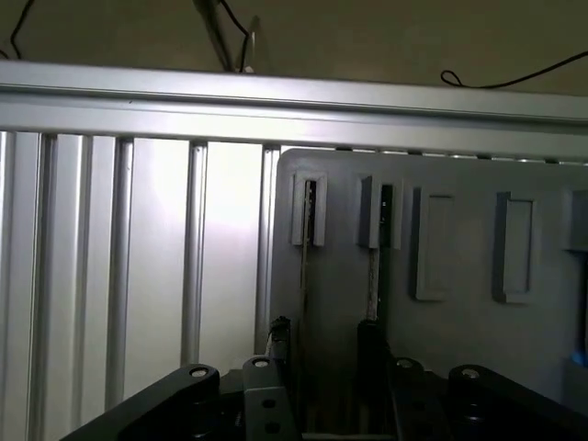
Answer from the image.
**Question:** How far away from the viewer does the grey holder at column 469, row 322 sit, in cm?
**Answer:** Around 19.1 cm

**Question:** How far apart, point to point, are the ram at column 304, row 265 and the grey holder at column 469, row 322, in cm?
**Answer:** Around 9.4 cm

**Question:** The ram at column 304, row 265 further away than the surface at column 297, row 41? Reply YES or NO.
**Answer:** NO

